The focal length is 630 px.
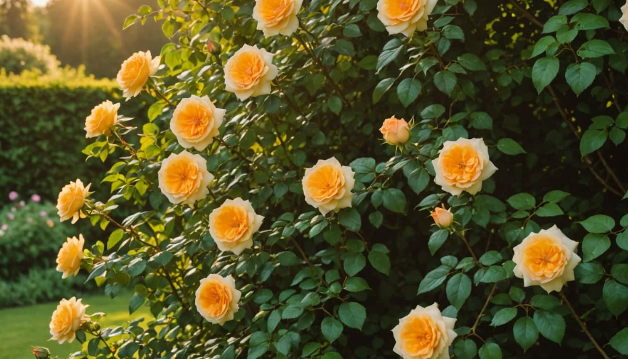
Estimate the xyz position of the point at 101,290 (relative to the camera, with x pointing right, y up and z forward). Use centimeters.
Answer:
(-241, -126, 709)

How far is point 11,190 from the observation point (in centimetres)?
794

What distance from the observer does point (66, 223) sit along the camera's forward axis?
24.2ft

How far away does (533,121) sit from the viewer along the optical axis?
205cm

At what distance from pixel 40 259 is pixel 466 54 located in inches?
261

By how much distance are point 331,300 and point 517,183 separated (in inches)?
26.2

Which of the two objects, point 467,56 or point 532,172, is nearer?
point 467,56

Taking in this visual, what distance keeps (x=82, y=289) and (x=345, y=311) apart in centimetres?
608

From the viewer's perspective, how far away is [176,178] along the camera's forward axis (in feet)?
5.50

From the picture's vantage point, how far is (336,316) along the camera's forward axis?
1.67m

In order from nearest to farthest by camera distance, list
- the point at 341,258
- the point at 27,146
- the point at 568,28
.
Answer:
1. the point at 568,28
2. the point at 341,258
3. the point at 27,146

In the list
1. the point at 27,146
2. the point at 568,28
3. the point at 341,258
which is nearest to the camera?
the point at 568,28

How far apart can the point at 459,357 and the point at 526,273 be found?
0.84 ft

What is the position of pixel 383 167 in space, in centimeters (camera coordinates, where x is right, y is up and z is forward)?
(18, 3, 162)

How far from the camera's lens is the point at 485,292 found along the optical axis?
5.79 ft

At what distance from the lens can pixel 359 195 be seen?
1607 millimetres

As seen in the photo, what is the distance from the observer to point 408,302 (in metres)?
2.04

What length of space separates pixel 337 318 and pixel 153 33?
90.1 ft

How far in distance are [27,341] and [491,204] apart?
13.9 feet

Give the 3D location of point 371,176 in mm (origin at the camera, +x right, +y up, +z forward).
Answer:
(145, 8, 1632)

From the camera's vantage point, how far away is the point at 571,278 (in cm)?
137

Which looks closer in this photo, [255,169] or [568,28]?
[568,28]
